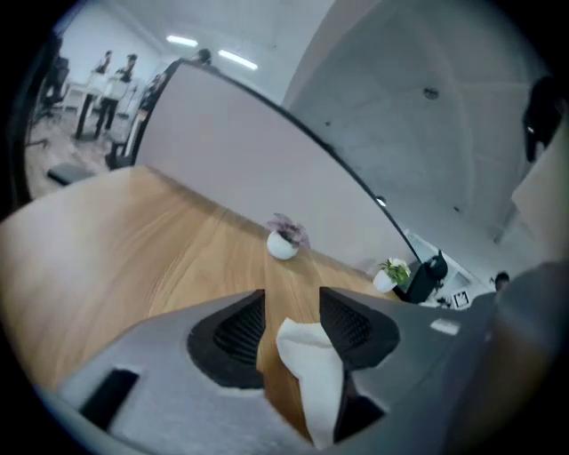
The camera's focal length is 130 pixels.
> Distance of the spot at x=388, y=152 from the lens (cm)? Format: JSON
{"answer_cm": 312.9}
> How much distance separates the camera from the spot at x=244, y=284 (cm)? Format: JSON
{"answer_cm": 15.6}
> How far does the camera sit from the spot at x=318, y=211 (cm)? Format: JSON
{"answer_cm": 34.7}
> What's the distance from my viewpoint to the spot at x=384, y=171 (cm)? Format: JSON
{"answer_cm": 402.2}
